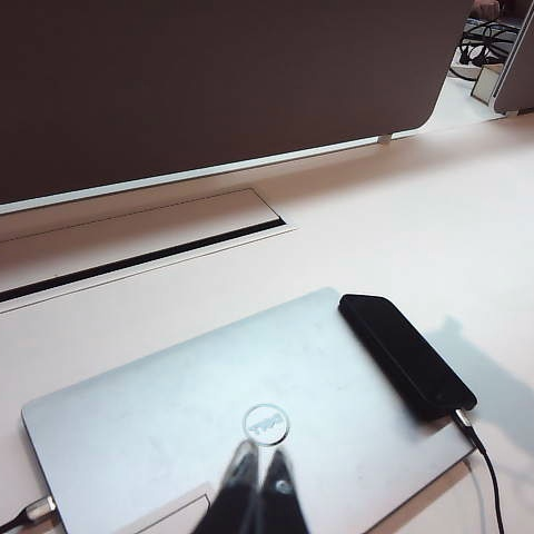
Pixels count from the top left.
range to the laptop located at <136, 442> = 0.40 m.
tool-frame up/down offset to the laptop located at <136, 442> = Down: 0.23 m.
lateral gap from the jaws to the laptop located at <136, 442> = Left: 0.13 m.
